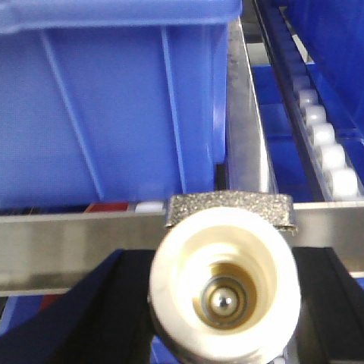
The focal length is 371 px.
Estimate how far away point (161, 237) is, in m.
0.32
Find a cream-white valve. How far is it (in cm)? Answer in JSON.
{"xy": [224, 227], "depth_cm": 9.4}
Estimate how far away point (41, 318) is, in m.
0.07
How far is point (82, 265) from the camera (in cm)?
31.9
